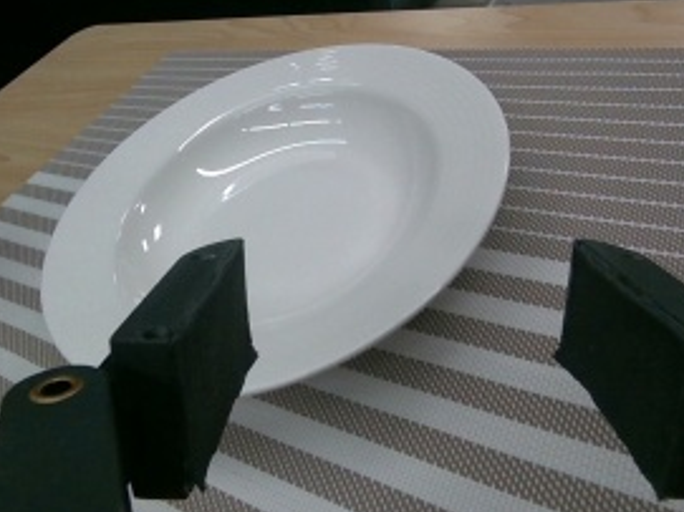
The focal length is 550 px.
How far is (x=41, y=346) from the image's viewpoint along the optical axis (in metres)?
0.27

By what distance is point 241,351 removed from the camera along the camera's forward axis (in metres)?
0.09

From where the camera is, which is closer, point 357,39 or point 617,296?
point 617,296

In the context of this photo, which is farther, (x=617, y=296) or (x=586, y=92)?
(x=586, y=92)

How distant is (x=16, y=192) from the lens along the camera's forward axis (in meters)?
0.38

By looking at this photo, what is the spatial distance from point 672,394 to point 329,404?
5.83 inches

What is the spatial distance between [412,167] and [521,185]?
5.0 centimetres

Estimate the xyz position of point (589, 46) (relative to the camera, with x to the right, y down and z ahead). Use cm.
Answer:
(13.8, -11.7, 29.7)

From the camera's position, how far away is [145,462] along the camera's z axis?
73mm

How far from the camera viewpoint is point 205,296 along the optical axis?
7.9 cm

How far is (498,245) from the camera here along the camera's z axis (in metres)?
0.23

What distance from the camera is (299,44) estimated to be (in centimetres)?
40.4

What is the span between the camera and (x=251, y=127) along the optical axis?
30.2 cm

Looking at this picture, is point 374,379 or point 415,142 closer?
point 374,379

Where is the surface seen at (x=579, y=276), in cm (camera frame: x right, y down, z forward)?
(3.9, 0.3, 8.9)

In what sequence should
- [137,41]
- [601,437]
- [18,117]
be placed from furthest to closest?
1. [137,41]
2. [18,117]
3. [601,437]

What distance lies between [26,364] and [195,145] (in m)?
0.14

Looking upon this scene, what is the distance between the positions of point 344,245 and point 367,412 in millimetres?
78

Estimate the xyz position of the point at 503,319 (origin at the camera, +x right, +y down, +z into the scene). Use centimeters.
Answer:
(6.1, 2.4, 20.4)

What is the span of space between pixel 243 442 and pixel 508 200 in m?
0.15

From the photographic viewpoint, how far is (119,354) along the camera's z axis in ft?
0.23

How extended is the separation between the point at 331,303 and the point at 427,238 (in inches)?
1.64

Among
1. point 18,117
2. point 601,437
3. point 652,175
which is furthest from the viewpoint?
point 18,117
